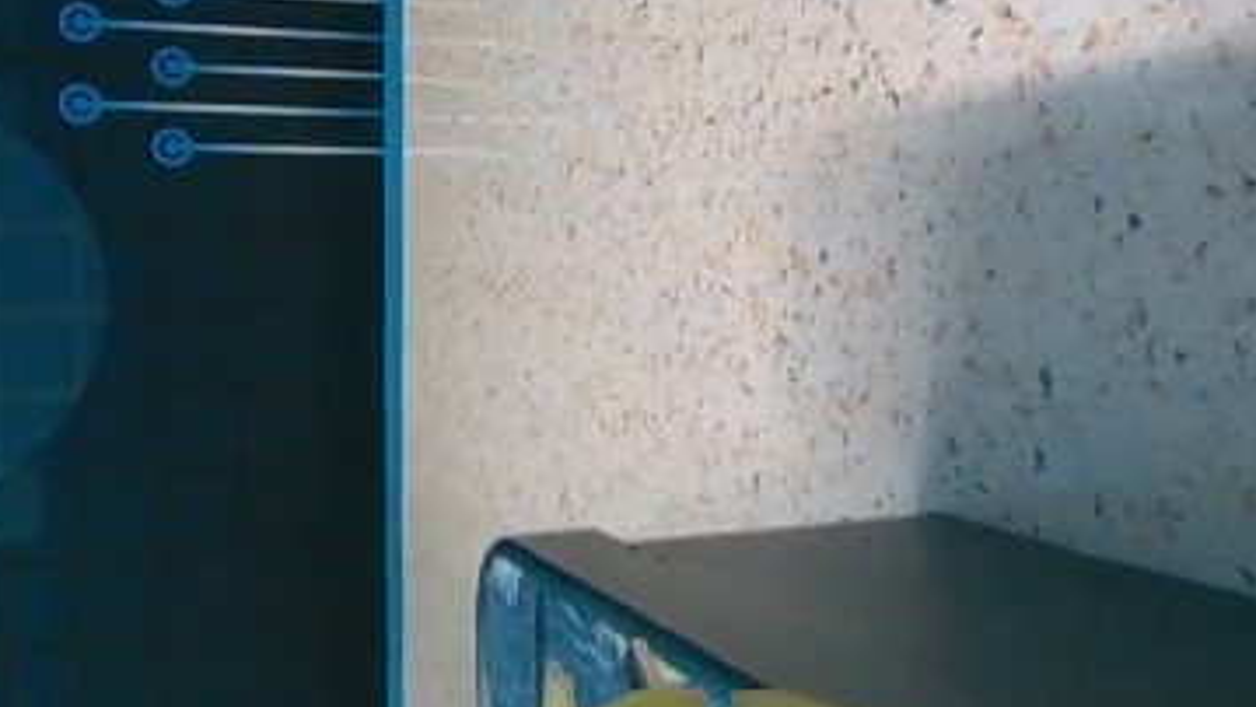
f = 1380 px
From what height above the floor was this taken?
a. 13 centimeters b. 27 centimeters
a.
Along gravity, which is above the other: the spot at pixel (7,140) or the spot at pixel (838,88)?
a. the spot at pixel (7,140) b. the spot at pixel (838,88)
a.
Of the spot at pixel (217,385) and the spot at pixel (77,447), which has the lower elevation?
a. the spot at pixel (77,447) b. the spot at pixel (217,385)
b.
